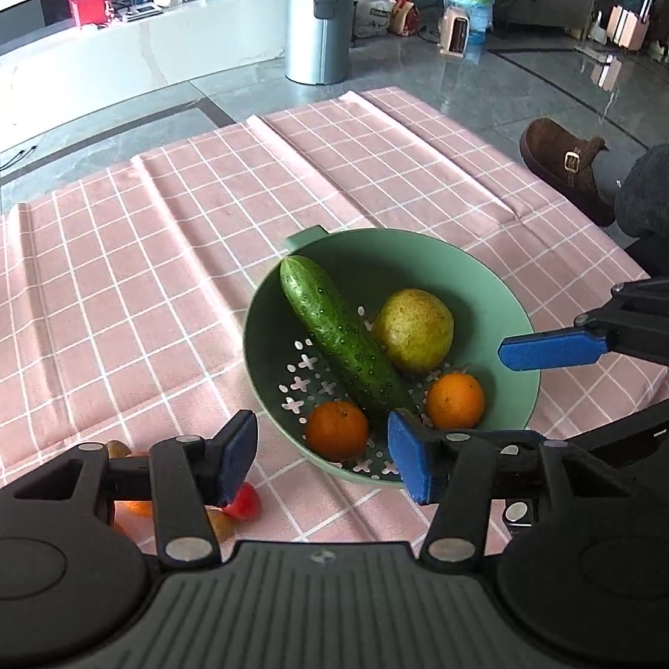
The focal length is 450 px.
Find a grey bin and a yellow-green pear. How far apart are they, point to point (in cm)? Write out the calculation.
Grey bin: at (320, 30), depth ≈ 133.7 cm
Yellow-green pear: at (414, 331), depth ≈ 30.6 cm
Offset in the image plane ≈ 100.0 cm
Depth offset = 133.7 - 30.6 = 103.1 cm
Total distance = √(offset in the image plane² + depth offset²) = √(100.0² + 103.1²) = 143.6 cm
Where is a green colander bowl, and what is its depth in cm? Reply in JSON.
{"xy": [512, 303], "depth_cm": 30.2}
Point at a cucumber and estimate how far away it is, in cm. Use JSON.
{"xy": [338, 333], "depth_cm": 29.4}
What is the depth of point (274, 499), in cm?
28.6
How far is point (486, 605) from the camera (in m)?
0.05
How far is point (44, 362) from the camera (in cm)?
33.3
